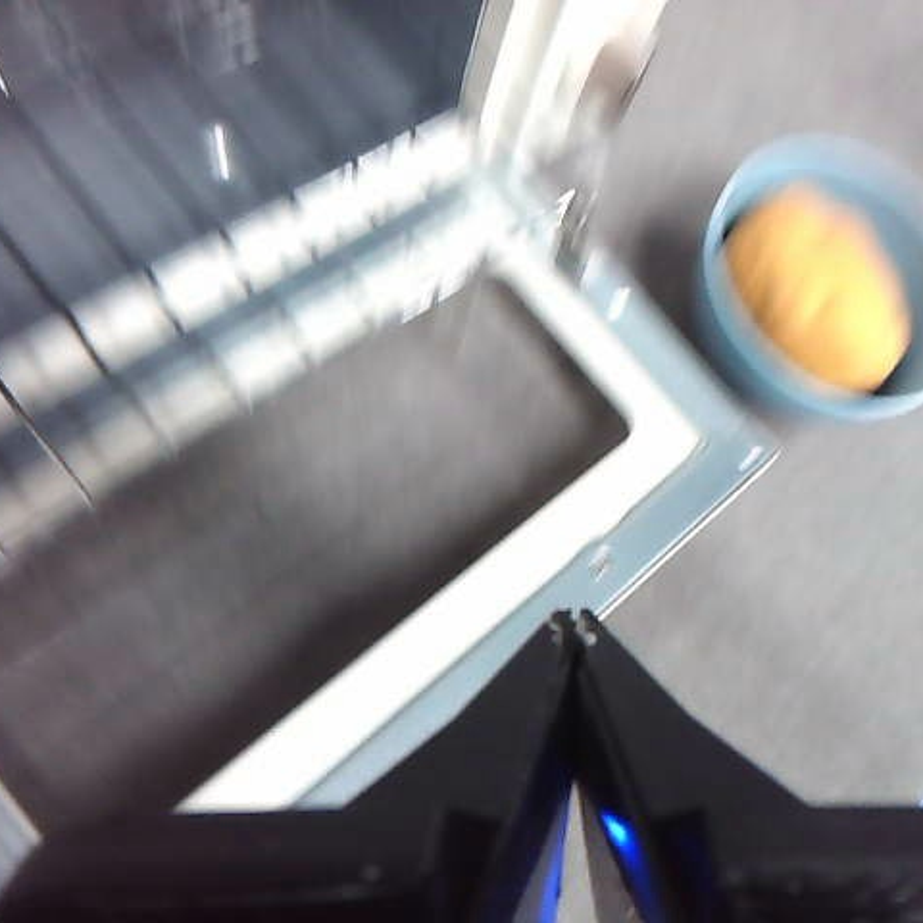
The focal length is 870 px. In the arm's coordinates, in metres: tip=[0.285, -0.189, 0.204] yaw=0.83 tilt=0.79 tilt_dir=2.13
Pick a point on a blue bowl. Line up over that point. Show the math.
Blue bowl: at (850, 172)
Going straight down, the gripper lands at: (429, 770)
Gap right in the picture ≈ 0.170 m
Gap up in the picture ≈ 0.253 m
Picture right, in the arm's axes = (cos(yaw), sin(yaw)) = (cos(0.83), sin(0.83)) = (0.675, 0.738)
Picture up, in the arm's axes = (-sin(yaw), cos(yaw)) = (-0.738, 0.675)
Move = gap right * picture right + gap up * picture up = 0.170 * (0.675, 0.738) + 0.253 * (-0.738, 0.675) = (-0.072, 0.296) m
Goal = tip + move = (0.285, -0.189) + (-0.072, 0.296) = (0.213, 0.107) m
Distance to move = sqrt((-0.072)^2 + 0.296^2) = 0.305 m
Already lined up (within 0.02 m)? 0.305 >= 0.02, so no
